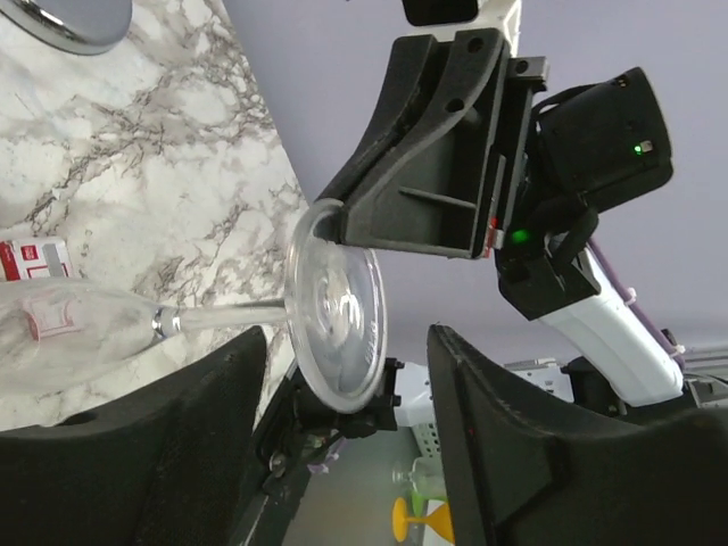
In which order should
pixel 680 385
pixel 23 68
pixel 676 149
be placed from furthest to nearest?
1. pixel 676 149
2. pixel 680 385
3. pixel 23 68

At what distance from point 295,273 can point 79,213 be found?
30.8 centimetres

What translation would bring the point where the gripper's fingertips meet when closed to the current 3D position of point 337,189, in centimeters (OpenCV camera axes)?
(-0.4, -5.0, 0.8)

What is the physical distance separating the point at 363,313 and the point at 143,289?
0.31 m

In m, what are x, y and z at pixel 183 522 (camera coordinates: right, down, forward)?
(-0.033, 0.043, 0.079)

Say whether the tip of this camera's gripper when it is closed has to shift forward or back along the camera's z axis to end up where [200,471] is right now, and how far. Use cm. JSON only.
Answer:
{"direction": "back", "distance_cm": 6.2}

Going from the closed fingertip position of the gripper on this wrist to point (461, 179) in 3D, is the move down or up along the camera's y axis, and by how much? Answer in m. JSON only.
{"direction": "up", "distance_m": 0.064}

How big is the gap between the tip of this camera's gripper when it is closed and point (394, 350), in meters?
0.77

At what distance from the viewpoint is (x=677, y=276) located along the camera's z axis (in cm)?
68.4

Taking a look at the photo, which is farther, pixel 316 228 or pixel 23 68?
pixel 23 68

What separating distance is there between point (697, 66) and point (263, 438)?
2.252 ft

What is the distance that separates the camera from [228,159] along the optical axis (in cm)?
54.7

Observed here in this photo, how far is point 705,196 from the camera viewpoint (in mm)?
614

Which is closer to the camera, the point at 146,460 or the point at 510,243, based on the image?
the point at 146,460

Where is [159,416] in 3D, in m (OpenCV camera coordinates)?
(-0.035, 0.023, 0.074)

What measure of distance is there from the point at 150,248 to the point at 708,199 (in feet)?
2.34

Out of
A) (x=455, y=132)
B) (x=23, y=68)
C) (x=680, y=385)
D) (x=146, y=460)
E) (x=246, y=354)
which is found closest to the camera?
(x=146, y=460)

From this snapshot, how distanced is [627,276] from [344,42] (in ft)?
1.83

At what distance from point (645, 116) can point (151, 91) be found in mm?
437

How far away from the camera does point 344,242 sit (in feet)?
0.48

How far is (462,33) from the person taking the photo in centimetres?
19.7

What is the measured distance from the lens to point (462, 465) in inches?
3.78

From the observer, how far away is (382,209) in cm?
16.3

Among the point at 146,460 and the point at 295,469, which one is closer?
the point at 146,460

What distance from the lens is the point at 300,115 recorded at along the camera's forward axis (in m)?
0.69

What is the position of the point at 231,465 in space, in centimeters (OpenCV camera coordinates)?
(-3.3, 4.5, 10.6)

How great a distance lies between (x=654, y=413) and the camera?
0.42m
